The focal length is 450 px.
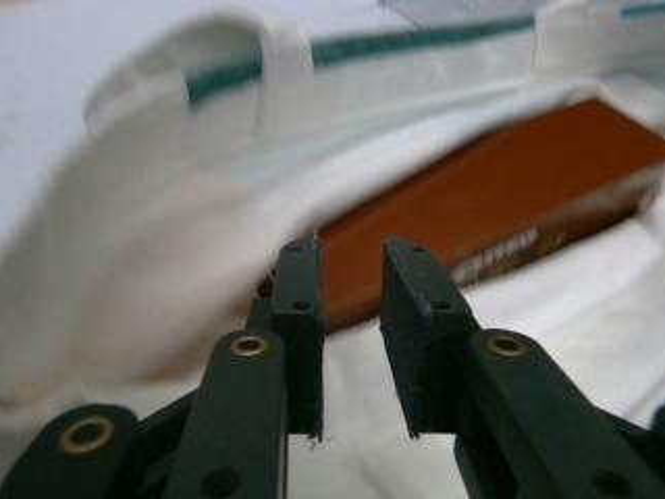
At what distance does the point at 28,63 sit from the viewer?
0.931ft

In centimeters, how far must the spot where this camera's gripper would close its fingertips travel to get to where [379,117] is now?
10.8

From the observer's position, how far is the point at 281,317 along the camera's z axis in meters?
0.08

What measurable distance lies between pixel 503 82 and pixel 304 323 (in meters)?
0.20

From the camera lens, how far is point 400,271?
0.09 m

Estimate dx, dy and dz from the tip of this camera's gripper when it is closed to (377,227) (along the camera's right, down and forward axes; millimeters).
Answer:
(12, -14, 43)

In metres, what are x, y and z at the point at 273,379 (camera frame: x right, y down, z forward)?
(-0.008, 0.018, 0.063)

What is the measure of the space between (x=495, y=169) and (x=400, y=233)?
0.182 feet

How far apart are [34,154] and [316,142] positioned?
0.16 m

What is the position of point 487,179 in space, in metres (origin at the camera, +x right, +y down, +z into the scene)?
(0.059, -0.027, 0.177)

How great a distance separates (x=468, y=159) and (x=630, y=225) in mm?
89

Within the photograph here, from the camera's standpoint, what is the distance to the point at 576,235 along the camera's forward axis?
0.640 ft

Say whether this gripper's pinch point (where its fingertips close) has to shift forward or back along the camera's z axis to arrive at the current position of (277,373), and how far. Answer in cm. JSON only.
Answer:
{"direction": "back", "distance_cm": 4.9}

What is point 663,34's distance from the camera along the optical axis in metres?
0.24

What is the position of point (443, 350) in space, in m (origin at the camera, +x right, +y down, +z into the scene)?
(0.018, 0.017, 0.076)

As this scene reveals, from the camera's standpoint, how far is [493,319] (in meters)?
0.16

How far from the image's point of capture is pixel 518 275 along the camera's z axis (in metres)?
0.17

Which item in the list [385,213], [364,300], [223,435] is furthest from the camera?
[385,213]

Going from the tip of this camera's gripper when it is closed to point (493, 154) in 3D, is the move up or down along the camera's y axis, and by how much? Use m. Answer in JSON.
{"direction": "up", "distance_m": 0.045}

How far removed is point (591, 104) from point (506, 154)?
2.57 inches

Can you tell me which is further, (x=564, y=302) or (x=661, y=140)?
(x=661, y=140)

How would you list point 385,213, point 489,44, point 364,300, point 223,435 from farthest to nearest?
point 489,44
point 385,213
point 364,300
point 223,435

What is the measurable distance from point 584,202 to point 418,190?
0.07 m

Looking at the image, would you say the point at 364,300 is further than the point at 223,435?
Yes

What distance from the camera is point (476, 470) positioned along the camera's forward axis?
0.07 m

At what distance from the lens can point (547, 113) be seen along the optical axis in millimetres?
211

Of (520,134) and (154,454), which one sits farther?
(520,134)
